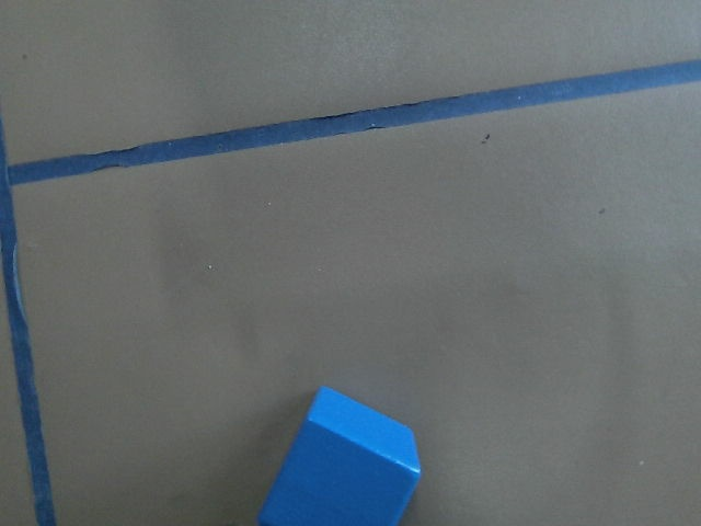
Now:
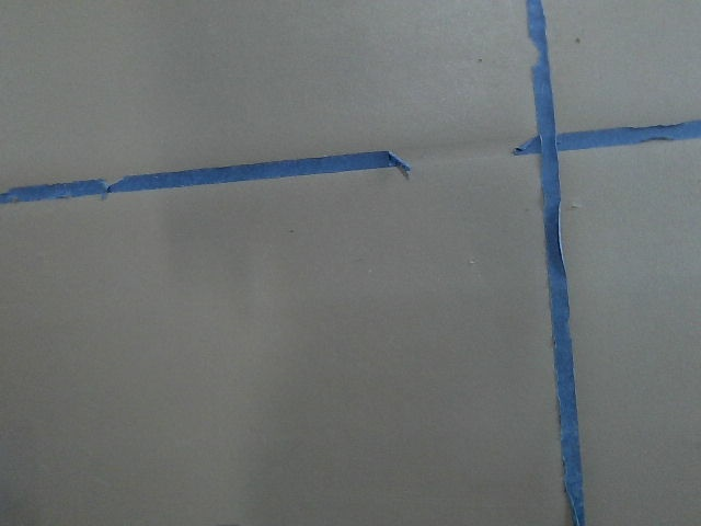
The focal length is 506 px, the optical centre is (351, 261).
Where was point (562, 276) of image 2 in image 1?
[22, 326]
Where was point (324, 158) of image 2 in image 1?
out of view
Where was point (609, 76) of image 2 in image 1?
[60, 97]
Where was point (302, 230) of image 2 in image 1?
out of view
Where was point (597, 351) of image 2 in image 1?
[63, 406]
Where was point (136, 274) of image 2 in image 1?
out of view
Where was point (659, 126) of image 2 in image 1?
[114, 152]
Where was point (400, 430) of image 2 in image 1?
out of view
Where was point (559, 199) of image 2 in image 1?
[14, 240]
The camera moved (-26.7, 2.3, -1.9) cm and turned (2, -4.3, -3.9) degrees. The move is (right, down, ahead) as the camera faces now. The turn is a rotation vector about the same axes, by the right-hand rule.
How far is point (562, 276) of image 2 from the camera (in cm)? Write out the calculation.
Same point in image 1: (22, 326)
Lens distortion: small
With the camera's turn undone = (22, 326) rotated by (-2, 4.3, 3.9) degrees = (68, 320)
Parallax in x = 68 - 562 = -494 px
Pixels from centre = 68 - 351 = -283 px
Depth = (focal length * move right - pixels from centre * move ahead) / parallax = (506 * (-26.7) - (-283) * (-1.9)) / (-494) = (-13510.2 - 537.7) / (-494) = -14047.9 / (-494) = 28.4 cm
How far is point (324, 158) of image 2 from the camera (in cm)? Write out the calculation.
Same point in image 1: out of view, so can't triangulate
Depth ≈ 30.4 cm
